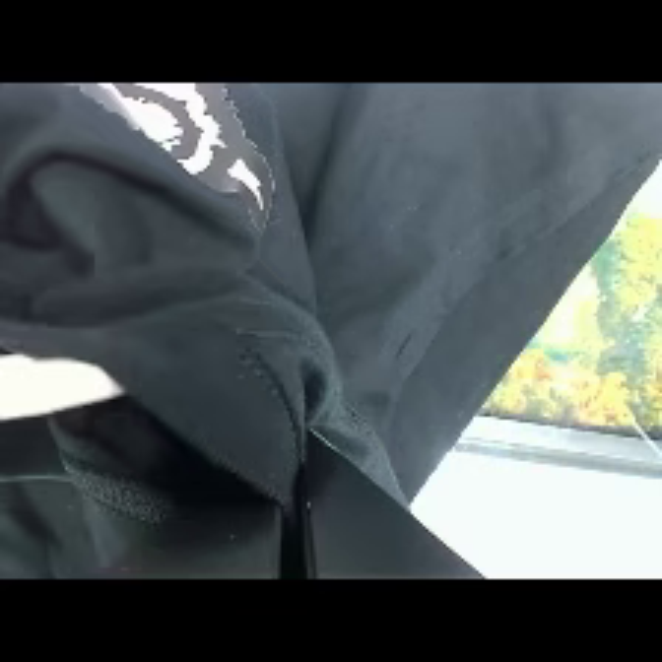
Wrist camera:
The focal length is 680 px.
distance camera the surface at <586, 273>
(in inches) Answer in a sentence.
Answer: Measured from the camera, the surface at <586, 273> is 12.9 inches away.
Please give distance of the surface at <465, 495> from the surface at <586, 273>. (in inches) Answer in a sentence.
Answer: The 3D distance between the surface at <465, 495> and the surface at <586, 273> comes to 5.3 inches.
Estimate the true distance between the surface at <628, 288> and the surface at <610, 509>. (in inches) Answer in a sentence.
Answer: The surface at <610, 509> lies at a distance from the surface at <628, 288> of about 5.0 inches.
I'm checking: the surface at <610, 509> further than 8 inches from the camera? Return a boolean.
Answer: True
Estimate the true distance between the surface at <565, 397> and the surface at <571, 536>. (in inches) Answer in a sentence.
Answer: From the surface at <565, 397> to the surface at <571, 536> it is 3.4 inches.
